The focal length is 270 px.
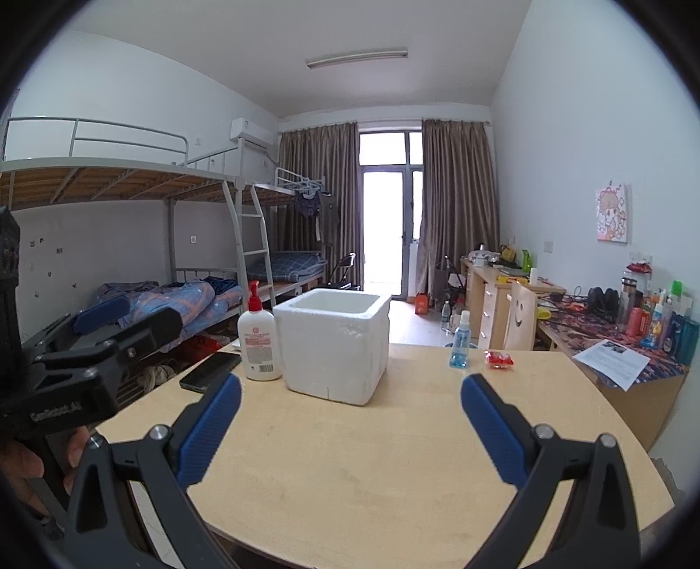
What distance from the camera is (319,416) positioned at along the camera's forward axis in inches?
15.97

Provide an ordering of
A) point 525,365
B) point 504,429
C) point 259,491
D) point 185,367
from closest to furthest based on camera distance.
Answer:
point 504,429, point 259,491, point 525,365, point 185,367

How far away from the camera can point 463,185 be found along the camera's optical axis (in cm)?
323.4

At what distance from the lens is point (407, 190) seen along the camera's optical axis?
11.915 ft

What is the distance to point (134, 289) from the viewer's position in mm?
1698

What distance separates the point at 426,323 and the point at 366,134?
2.96 meters

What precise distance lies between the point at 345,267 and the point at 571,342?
2650 millimetres

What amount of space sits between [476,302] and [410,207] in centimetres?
187.7

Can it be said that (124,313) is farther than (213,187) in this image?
No

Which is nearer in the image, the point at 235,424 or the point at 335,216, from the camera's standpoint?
the point at 235,424

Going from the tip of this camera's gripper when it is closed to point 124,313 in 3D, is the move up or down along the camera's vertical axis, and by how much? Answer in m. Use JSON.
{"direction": "up", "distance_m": 0.024}

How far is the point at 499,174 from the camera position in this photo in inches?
116.00

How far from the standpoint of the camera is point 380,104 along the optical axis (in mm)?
3319

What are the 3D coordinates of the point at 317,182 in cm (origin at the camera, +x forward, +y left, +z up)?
(340.6, 45.6, 158.1)

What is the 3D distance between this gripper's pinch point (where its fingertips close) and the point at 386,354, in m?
0.43

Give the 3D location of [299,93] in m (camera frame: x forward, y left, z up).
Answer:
(2.959, 0.726, 2.914)

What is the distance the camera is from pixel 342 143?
3.55m

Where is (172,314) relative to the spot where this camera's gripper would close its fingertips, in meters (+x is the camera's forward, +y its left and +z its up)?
(-0.010, 0.096, 0.028)

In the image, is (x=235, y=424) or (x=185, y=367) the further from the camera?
(x=185, y=367)

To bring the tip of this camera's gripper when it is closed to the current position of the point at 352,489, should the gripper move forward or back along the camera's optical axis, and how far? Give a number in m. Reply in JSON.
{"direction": "forward", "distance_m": 0.131}

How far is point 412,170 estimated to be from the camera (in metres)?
3.55

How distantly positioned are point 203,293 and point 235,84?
298.8 centimetres

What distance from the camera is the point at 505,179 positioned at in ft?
8.89

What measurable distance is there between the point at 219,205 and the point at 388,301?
3.14 meters

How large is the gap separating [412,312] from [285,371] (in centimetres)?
310.8

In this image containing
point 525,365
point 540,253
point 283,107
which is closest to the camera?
point 525,365

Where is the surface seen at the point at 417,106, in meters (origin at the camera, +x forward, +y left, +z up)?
(3.161, -0.996, 2.865)
